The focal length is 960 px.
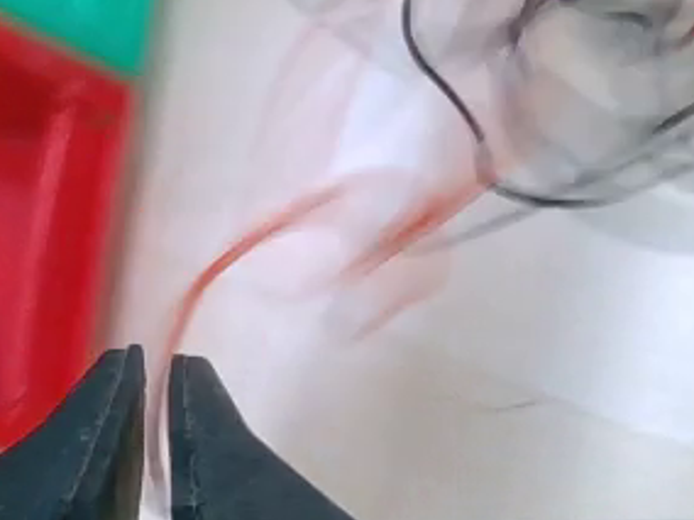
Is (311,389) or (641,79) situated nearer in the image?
(311,389)

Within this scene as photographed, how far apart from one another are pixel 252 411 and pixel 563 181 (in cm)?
12.4

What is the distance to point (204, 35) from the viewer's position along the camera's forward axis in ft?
1.08

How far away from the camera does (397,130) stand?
1.065 ft

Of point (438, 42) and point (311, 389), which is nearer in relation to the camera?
point (311, 389)

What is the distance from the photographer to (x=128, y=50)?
0.951 ft

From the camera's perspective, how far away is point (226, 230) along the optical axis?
31.3 centimetres

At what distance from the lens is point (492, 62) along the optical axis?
1.091 feet

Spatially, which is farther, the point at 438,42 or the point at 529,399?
the point at 438,42

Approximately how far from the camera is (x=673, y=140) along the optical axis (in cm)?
32.9

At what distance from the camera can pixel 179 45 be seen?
328 mm

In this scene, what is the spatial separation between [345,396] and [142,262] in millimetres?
78

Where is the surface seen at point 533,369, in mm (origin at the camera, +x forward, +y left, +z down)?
(307, -56, 34)

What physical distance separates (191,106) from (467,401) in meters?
0.13

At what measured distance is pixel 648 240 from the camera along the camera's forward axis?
1.049 ft

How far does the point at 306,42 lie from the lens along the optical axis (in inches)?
13.03

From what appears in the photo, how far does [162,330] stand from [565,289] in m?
0.13

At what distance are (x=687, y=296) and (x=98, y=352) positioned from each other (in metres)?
0.18

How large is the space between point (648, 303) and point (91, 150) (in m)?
0.18

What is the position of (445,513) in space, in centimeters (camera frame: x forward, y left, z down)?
(29.5, -2.9, 7.6)

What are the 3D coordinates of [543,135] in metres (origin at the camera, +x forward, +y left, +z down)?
(0.327, -0.063, -0.041)
